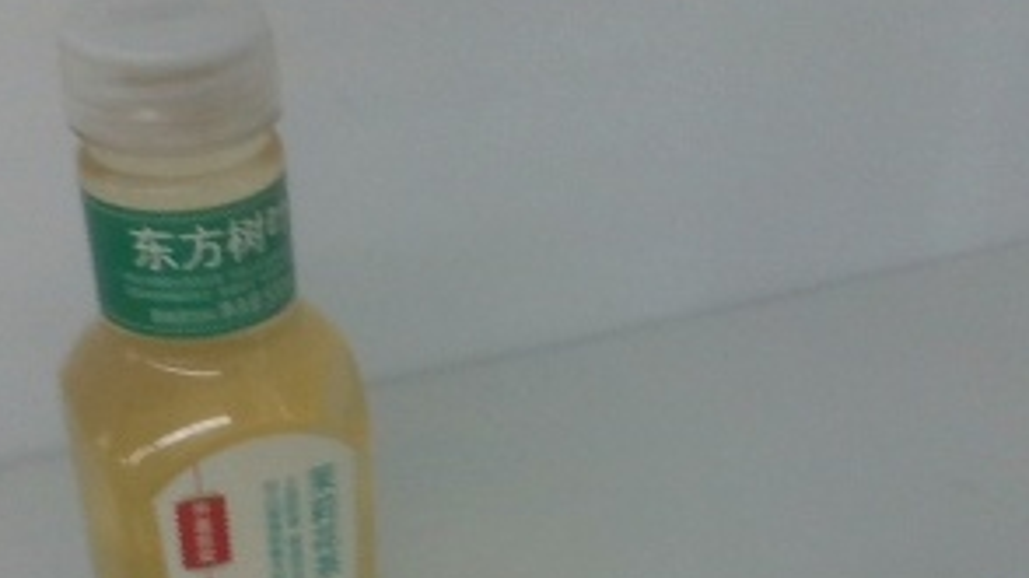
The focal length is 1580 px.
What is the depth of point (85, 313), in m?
0.540
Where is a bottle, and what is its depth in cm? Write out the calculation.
Position in the image: (215, 390)
Edge pixels: (76, 454), (365, 399)
Apparent size = sqrt((365 - 76)**2 + (454 - 399)**2) = 294 px
Actual size ~ 6.2 cm
Depth = focal length * actual size / apparent size = 1580 * 6.2 / 294 = 33.3 cm
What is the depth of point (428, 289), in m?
0.580
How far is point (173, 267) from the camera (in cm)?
30.7
